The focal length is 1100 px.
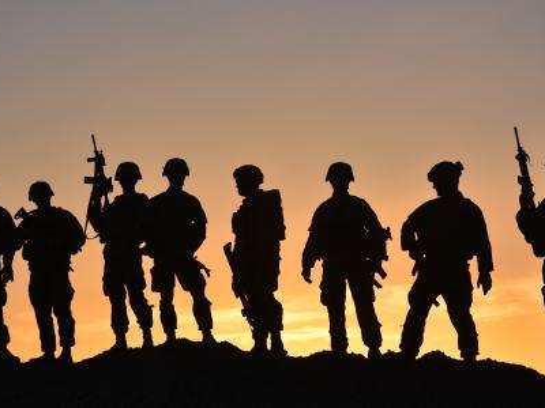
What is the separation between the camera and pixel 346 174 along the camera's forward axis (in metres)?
18.4

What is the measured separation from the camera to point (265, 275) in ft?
60.8

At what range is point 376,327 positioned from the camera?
59.2 ft

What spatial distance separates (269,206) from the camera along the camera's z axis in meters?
18.6

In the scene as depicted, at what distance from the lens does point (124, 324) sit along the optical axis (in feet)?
61.9

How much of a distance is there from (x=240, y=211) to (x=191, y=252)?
1097 millimetres

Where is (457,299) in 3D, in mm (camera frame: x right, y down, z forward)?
(2910, 1514, 17447)

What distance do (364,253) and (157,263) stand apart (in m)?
3.50

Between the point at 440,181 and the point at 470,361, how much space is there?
2890 millimetres

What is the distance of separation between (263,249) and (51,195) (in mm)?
3860

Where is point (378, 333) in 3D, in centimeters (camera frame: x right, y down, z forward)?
(172, 213, 1806)

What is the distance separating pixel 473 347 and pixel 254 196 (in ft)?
14.4

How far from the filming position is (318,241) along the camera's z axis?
60.1ft

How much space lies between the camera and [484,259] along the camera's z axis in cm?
1767

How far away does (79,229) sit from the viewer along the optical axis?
63.2ft

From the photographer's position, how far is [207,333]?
61.2 feet

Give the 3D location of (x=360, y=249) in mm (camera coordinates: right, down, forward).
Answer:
(1446, 751, 18193)

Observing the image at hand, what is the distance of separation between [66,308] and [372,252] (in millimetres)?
5311
